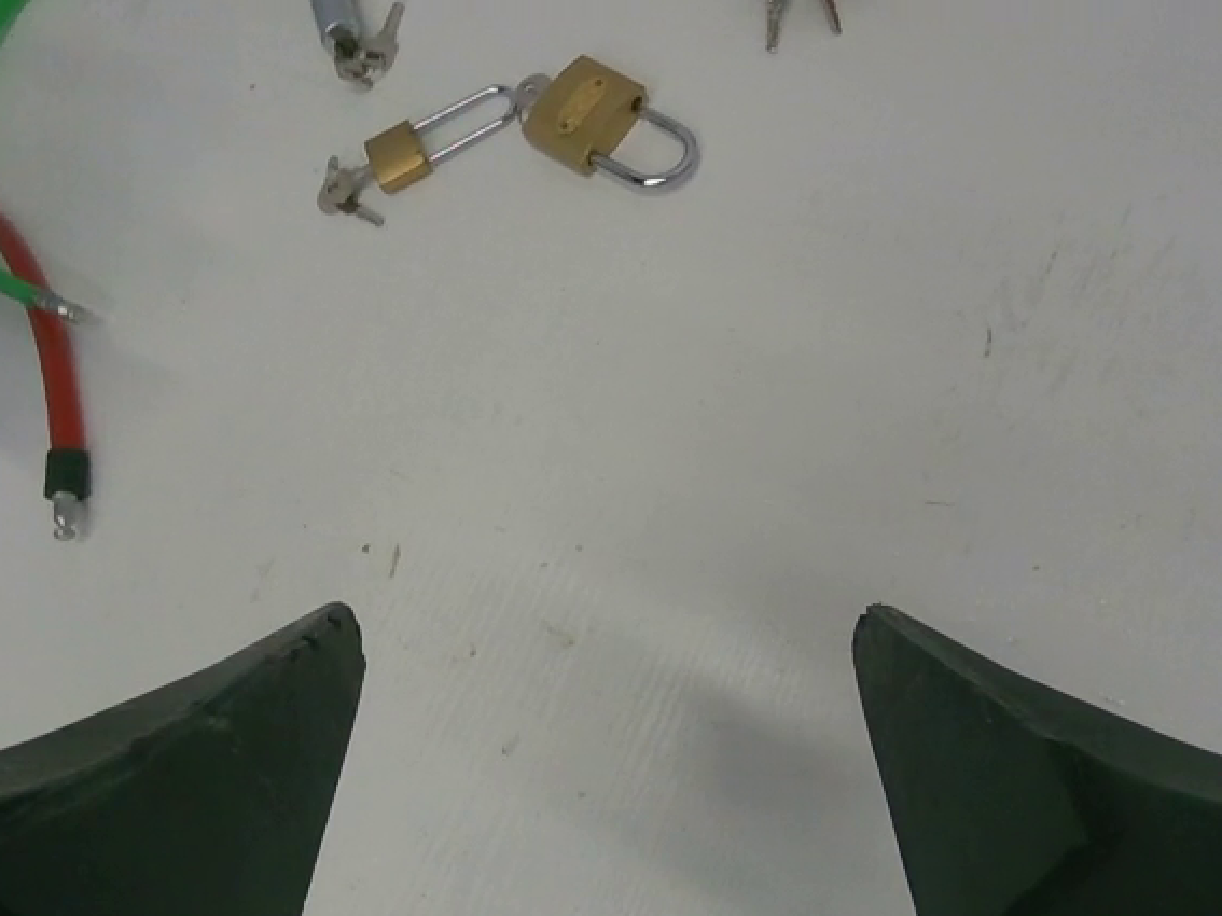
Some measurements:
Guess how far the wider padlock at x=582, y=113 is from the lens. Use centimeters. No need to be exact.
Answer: 38 cm from the camera.
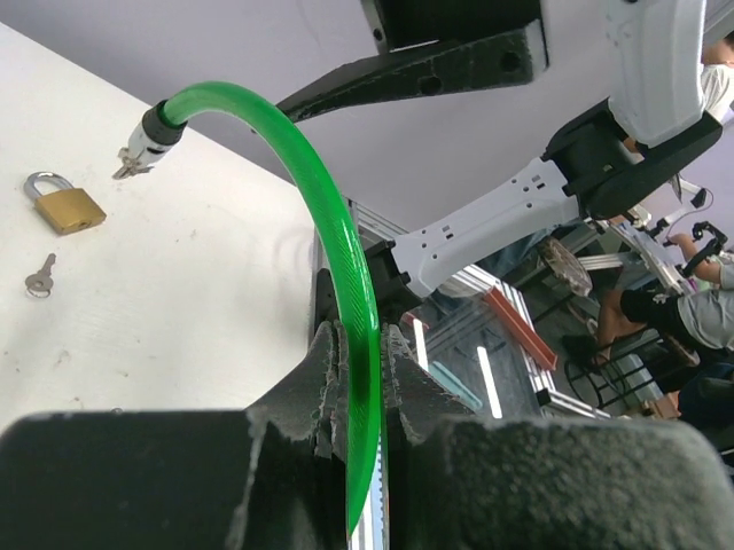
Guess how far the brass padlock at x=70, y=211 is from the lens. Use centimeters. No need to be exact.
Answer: 44 cm from the camera.
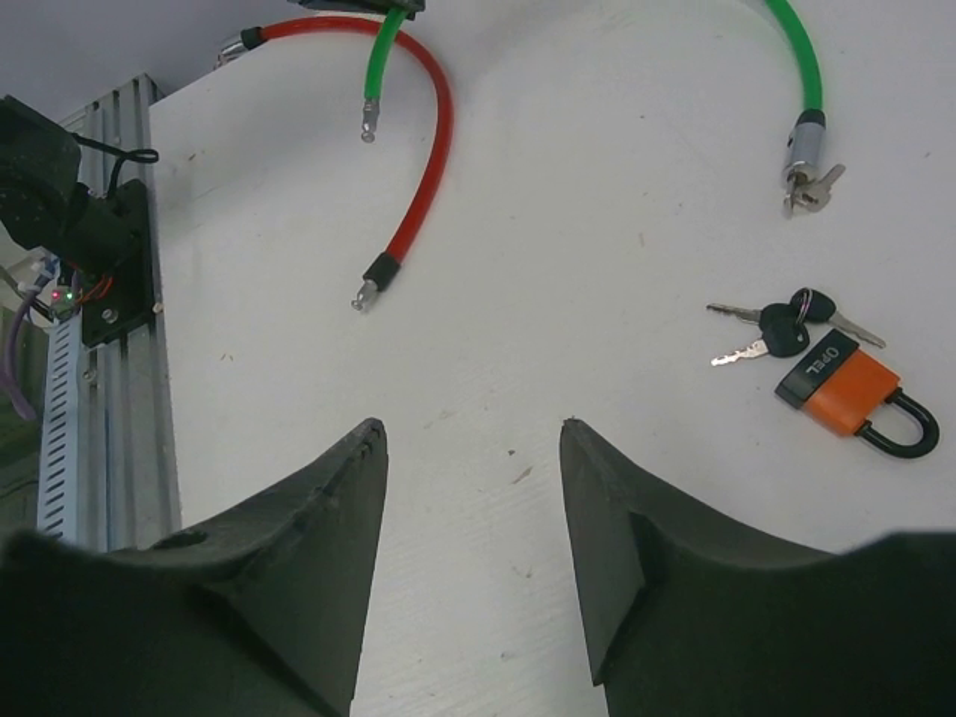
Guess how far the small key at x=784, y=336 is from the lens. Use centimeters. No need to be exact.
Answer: 33 cm from the camera.
